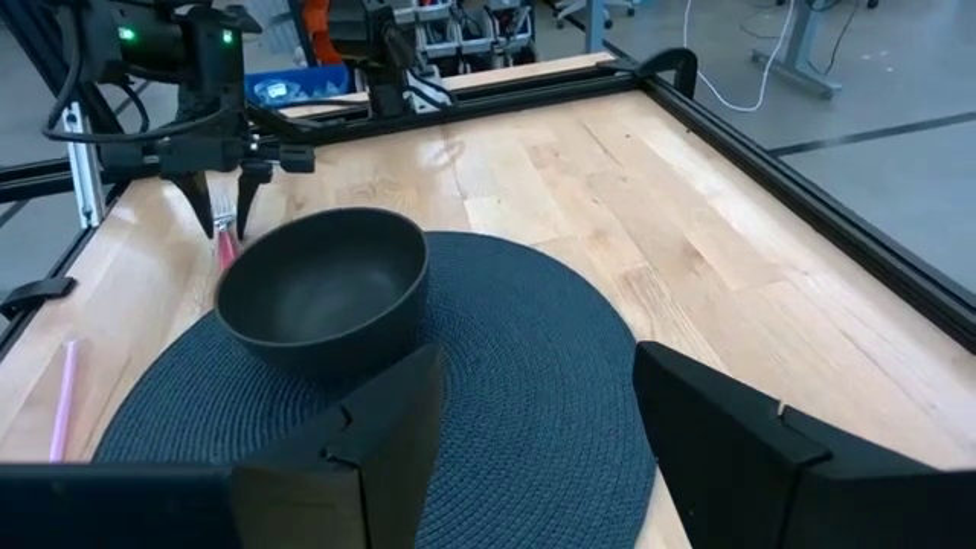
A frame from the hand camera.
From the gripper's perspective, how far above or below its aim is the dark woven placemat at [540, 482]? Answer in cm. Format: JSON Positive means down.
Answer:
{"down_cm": 15.7}
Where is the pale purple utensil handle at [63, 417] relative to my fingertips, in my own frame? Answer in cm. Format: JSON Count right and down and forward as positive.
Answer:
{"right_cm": -32.7, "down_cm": 16.8, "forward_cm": 20.5}
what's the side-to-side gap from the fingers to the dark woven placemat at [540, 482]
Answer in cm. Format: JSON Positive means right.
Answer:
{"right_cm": 1.8}
